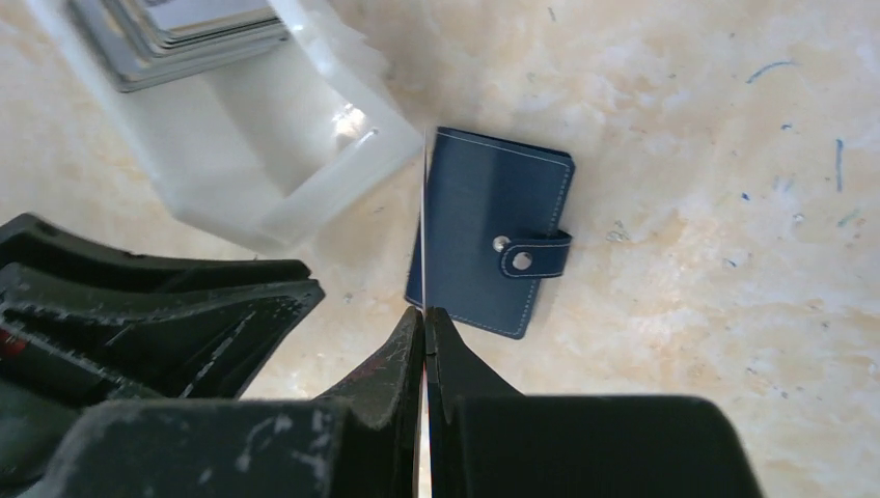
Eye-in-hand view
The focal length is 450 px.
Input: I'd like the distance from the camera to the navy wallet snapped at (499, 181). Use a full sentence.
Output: Measured from the camera, the navy wallet snapped at (499, 181) is 23.6 cm away.
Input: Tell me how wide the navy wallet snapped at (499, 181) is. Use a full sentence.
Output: The navy wallet snapped at (499, 181) measures 8.0 cm across.
